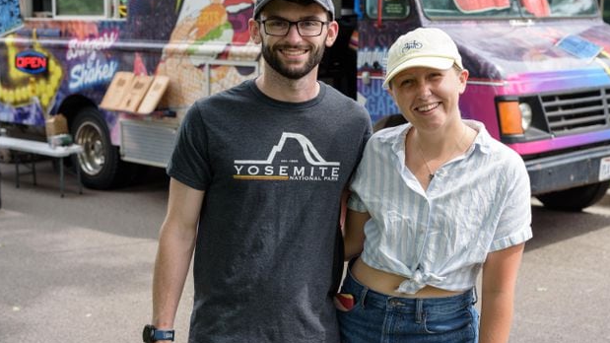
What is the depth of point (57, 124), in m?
10.11
